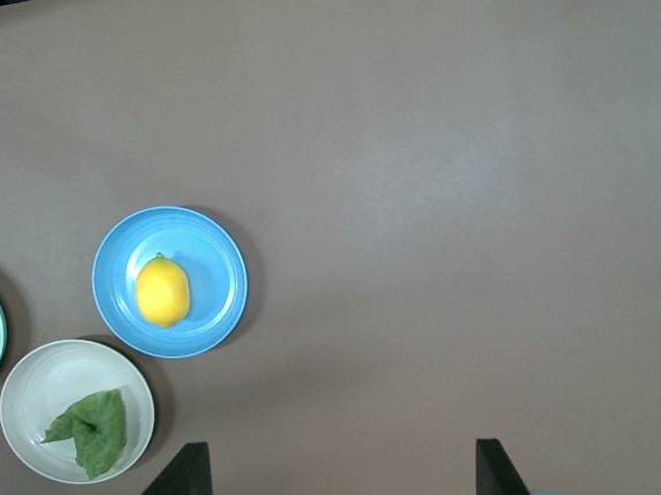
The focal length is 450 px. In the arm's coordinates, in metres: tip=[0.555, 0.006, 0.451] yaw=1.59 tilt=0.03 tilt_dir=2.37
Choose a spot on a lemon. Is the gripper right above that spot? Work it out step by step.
Lemon: pixel (162, 286)
Spot straight below the gripper: (356, 293)
Offset right in the picture ≈ -0.231 m
Offset up in the picture ≈ 0.020 m
Picture right, in the arm's axes = (cos(yaw), sin(yaw)) = (cos(1.59), sin(1.59)) = (-0.019, 1.000)
Picture up, in the arm's axes = (-sin(yaw), cos(yaw)) = (-1.000, -0.019)
Move = offset right × picture right + offset up × picture up = -0.231 × (-0.019, 1.000) + 0.020 × (-1.000, -0.019) = (-0.016, -0.231) m
Goal = tip + move = (0.555, 0.006) + (-0.016, -0.231) = (0.539, -0.225) m
Length of the move = √((-0.016)² + (-0.231)²) = 0.232 m
Lined up (within 0.02 m)? 0.232 ≥ 0.02, so no
